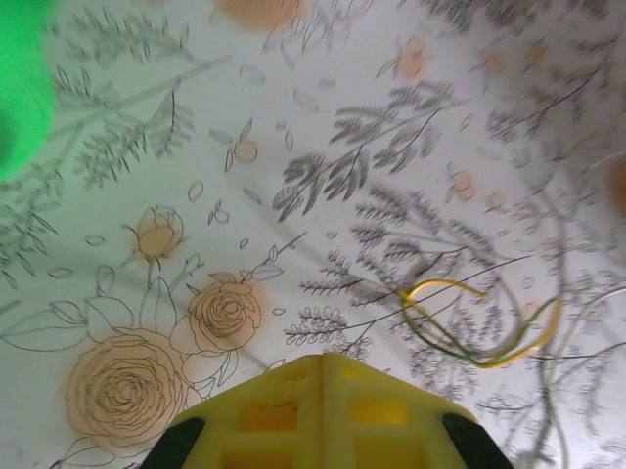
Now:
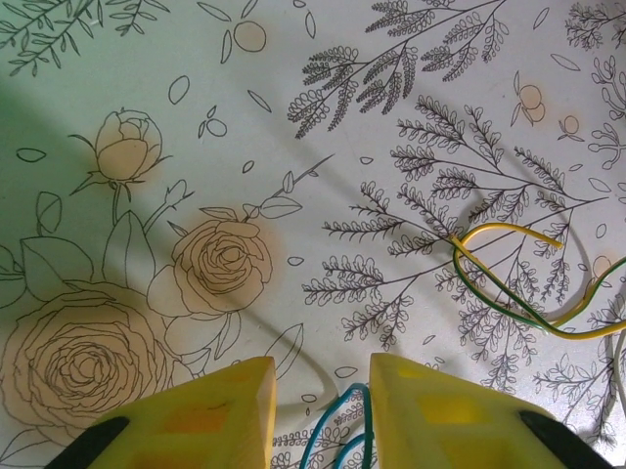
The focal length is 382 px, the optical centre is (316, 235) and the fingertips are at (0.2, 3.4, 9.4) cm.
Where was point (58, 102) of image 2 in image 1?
[114, 203]
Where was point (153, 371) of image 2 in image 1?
[172, 395]
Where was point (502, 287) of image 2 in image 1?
[444, 330]
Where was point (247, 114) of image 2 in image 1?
[243, 206]
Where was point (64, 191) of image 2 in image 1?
[115, 265]
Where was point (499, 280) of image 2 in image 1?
[441, 325]
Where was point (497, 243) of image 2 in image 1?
[438, 295]
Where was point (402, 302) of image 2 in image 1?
[362, 342]
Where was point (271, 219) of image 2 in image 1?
[260, 281]
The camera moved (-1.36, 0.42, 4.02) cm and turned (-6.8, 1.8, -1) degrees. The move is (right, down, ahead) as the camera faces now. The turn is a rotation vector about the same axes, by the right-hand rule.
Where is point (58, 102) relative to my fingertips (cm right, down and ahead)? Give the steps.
Match in image 1: (114, 203)
Lens distortion: small
Corrected for the turn = (114, 203) rotated by (6.8, -1.8, 1) degrees = (96, 152)
Shift in y = 152 − 102 = 50 px
Pixels from centre = 152 − 235 = -83 px
Depth = (focal length × move down − pixels from centre × move ahead) / shift = (382 × 0.42 − (-83) × 4.02) / 50 = (160.44 − (-333.66)) / 50 = 494.1 / 50 = 9.9 cm
Right of the camera = (x − centre x) × depth / focal length = (58 − 316) × 9.9 / 382 = -6.7 cm
Down from the camera = (y − centre y) × depth / focal length = (102 − 235) × 9.9 / 382 = -3.4 cm
From the fingertips = (right, down, depth) − fingertips = (-6.7, -3.4, 9.9) − (0.2, 3.4, 9.4) = (-6.9, -6.8, 0.5) cm
If I closed now, would that point be between the fingertips? no
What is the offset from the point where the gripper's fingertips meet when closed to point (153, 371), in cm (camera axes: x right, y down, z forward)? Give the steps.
Match in image 1: (172, 395)
Lens distortion: small
Corrected for the turn = (172, 395) rotated by (6.8, -1.8, 1) degrees = (162, 343)
Shift in y = 343 − 371 = -28 px
Pixels from centre = 343 − 235 = 108 px
Depth = (focal length × move down − pixels from centre × move ahead) / shift = (382 × 0.42 − 108 × 4.02) / (-28) = (160.44 − 434.16) / (-28) = -273.72 / (-28) = 9.8 cm
Right of the camera = (x − centre x) × depth / focal length = (153 − 316) × 9.8 / 382 = -4.2 cm
Down from the camera = (y − centre y) × depth / focal length = (371 − 235) × 9.8 / 382 = 3.5 cm
From the fingertips = (right, down, depth) − fingertips = (-4.2, 3.5, 9.8) − (0.2, 3.4, 9.4) = (-4.4, 0.1, 0.4) cm
If I closed now, would that point be between the fingertips? maybe
